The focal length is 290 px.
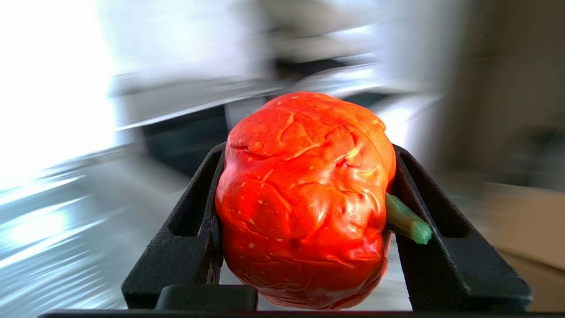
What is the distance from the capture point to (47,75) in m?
0.405

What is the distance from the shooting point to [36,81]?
1.309 feet

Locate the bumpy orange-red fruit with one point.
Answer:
(305,198)

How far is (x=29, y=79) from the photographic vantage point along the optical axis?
39.3 cm

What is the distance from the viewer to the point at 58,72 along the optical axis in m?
0.414

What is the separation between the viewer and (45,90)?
40.9cm

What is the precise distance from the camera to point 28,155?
1.376ft

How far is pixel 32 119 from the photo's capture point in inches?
16.06

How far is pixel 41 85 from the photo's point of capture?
404 mm
